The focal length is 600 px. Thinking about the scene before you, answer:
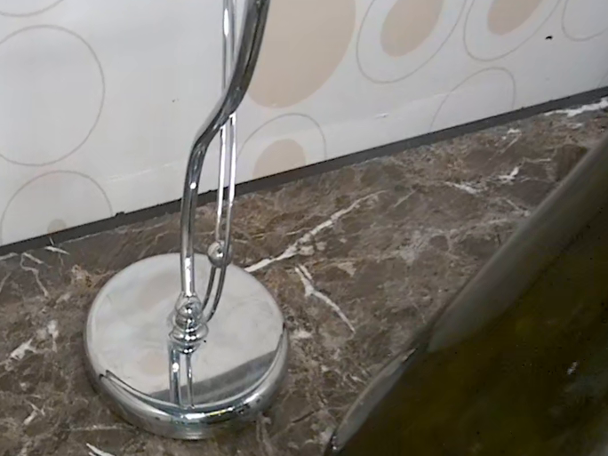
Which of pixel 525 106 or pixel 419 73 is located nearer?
pixel 419 73

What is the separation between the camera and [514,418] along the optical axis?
7.12 inches

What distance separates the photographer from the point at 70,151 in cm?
47.8

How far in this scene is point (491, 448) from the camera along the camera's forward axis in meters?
0.186

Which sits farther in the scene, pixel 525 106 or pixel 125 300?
pixel 525 106

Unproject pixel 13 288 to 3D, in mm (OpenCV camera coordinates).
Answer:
(-220, 40, 423)

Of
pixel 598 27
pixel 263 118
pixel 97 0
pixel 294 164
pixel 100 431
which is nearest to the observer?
pixel 100 431

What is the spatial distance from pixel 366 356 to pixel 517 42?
0.377m

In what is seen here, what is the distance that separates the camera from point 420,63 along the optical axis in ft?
2.123

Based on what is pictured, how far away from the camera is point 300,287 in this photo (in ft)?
1.597

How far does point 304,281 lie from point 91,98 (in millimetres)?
215

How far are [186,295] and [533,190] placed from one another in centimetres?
35.8

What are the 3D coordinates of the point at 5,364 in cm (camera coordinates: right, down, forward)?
(-20.4, 8.6, 37.4)

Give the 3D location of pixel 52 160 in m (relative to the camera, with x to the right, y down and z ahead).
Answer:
(-0.204, -0.056, 0.472)

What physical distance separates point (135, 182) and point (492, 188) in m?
0.316

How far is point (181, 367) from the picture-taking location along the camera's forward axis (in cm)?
38.4

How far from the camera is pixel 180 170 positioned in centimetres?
55.4

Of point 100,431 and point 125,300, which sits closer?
point 100,431

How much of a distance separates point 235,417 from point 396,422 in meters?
0.195

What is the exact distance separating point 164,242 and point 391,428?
326 millimetres

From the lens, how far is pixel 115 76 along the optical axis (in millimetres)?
467

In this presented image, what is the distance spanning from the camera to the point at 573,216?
0.160m

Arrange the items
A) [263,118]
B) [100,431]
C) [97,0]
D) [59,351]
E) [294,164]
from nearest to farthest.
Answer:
1. [100,431]
2. [59,351]
3. [97,0]
4. [263,118]
5. [294,164]
